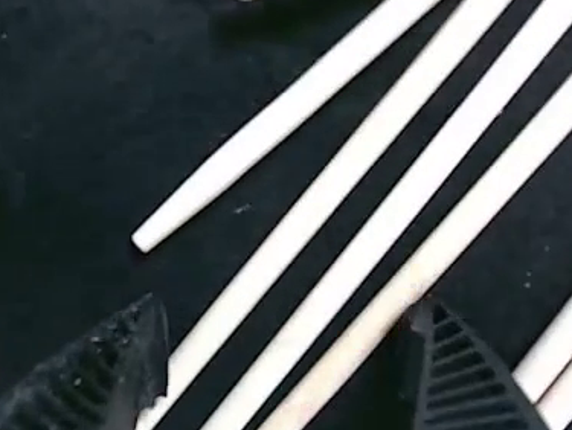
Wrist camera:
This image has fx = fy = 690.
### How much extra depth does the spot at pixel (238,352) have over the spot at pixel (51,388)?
roughly 2.5 cm

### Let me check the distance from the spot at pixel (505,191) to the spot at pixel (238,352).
roughly 5.4 cm

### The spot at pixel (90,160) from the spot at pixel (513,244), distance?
roughly 7.4 cm

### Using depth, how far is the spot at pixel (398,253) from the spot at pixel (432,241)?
roughly 0.6 cm

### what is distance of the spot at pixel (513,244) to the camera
roughly 12.3 cm

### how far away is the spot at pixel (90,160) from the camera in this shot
roughly 11.9 cm

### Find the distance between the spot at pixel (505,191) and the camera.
roughly 12.2 cm

